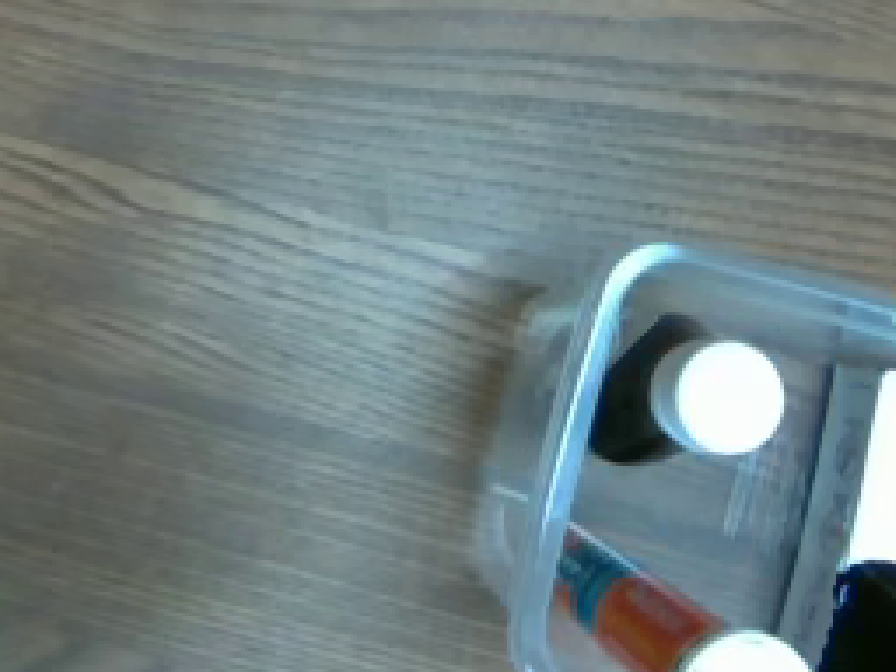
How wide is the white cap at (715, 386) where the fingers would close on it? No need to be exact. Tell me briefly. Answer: The white cap at (715, 386): about 3 cm.
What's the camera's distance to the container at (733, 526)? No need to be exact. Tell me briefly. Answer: I'd estimate 41 cm.
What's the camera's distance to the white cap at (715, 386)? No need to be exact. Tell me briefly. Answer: Its depth is about 30 cm.
